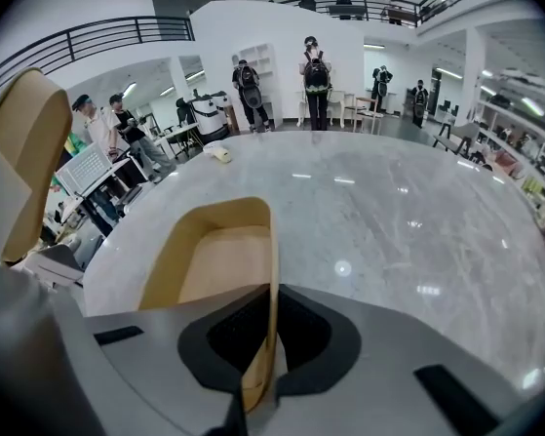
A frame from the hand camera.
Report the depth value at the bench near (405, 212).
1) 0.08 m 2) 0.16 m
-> 2
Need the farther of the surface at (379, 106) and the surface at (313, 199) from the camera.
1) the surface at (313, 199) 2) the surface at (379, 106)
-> 2
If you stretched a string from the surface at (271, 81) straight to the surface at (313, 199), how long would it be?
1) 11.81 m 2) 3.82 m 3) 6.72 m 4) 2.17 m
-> 2
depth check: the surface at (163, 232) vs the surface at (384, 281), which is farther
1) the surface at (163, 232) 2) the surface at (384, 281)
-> 1
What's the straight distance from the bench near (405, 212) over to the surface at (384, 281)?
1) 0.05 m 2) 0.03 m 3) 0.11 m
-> 3
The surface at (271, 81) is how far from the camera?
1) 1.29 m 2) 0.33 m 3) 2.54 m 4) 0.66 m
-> 3
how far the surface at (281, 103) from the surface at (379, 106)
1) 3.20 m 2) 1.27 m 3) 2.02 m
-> 1
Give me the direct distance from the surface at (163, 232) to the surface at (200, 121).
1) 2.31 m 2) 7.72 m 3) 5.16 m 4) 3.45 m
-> 4
